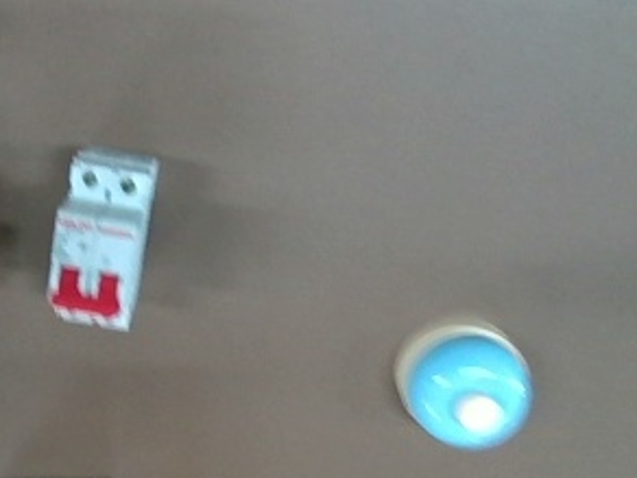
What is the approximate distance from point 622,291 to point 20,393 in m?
0.324

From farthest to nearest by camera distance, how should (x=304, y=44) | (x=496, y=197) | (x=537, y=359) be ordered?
1. (x=537, y=359)
2. (x=496, y=197)
3. (x=304, y=44)

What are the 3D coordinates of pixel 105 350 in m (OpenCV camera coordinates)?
(-0.115, 0.060, 0.448)

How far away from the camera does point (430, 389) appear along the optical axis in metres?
0.431

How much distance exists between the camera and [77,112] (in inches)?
15.96

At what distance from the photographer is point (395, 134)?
0.421 m

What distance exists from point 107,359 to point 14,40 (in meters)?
0.175

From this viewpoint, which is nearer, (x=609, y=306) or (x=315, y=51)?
(x=315, y=51)

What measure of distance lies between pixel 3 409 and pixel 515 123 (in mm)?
311

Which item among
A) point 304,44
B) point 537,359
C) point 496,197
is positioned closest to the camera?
point 304,44

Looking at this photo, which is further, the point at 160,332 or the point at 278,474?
the point at 278,474

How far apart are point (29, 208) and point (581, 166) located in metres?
0.276

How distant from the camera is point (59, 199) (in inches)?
16.49

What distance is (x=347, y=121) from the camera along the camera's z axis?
417mm

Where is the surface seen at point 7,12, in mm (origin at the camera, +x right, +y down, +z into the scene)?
(-149, -109, 387)

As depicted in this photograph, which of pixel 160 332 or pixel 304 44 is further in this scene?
pixel 160 332

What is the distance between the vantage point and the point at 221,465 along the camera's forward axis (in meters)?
0.476

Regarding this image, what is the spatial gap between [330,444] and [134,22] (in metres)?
0.250

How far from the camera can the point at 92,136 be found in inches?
16.13

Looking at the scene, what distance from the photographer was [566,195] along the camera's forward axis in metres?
0.438

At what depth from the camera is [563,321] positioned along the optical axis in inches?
18.16

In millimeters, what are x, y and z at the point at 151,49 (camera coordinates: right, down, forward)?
(-81, -92, 398)

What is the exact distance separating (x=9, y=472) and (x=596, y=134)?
1.190 feet
